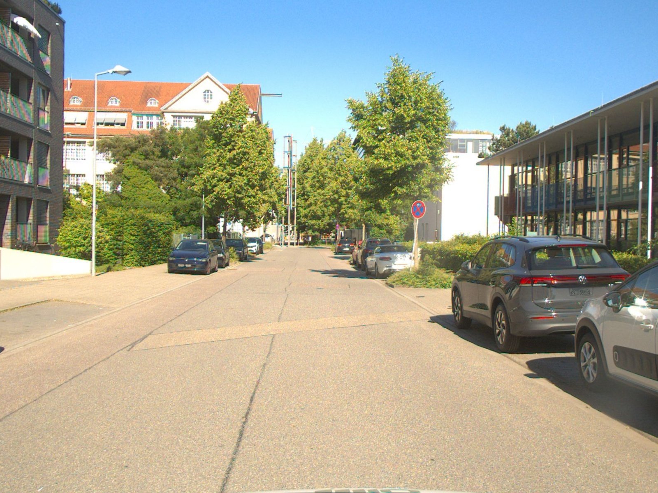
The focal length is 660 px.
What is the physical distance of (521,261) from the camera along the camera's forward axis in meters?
9.46

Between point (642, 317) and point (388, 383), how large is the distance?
8.85 feet

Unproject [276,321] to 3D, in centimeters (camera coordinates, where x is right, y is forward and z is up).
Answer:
(-102, 1301, -139)

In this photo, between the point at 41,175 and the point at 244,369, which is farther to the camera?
the point at 41,175

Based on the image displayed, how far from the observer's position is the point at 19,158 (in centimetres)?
3424

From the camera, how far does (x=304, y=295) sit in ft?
61.8

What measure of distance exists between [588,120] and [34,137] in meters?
27.3

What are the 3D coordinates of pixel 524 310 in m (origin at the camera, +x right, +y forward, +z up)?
(2.70, 9.17, -0.84)

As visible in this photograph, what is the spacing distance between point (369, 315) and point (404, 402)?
756 cm

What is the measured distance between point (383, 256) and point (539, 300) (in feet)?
61.8

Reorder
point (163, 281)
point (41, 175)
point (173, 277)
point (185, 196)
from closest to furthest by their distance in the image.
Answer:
1. point (163, 281)
2. point (173, 277)
3. point (41, 175)
4. point (185, 196)

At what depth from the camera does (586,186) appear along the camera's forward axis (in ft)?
108

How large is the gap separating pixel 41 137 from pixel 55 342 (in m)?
28.2

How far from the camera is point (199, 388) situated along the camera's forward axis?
274 inches

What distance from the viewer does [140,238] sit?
105ft

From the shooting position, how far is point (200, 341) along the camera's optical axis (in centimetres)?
1033

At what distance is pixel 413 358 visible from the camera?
29.6ft

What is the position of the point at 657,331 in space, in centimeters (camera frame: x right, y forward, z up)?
(292, 589, -72)

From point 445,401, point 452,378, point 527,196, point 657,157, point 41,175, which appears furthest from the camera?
point 527,196

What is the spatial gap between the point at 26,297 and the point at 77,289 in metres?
2.53

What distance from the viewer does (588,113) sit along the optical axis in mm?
30753

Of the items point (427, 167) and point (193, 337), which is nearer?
point (193, 337)

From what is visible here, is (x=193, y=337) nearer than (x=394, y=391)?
No
